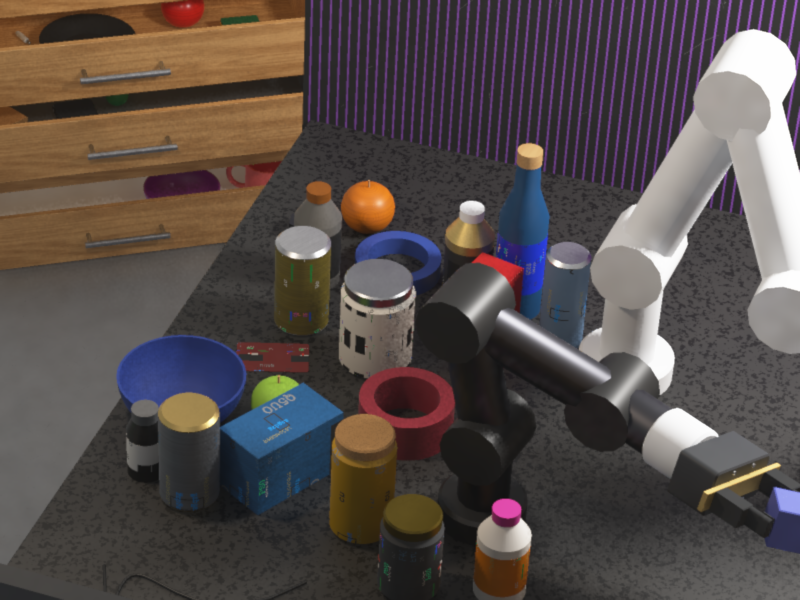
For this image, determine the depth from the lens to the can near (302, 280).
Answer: Roughly 2.87 m from the viewpoint.
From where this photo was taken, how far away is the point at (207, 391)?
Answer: Depth: 2.82 m.
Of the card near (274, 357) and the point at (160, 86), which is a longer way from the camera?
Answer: I'd go with the point at (160, 86).
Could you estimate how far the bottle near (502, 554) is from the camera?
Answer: Depth: 2.52 m.
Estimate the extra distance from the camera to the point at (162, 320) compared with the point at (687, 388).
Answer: Roughly 1.22 m.
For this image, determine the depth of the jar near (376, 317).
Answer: That's 2.80 m.
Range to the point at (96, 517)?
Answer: About 2.65 m.
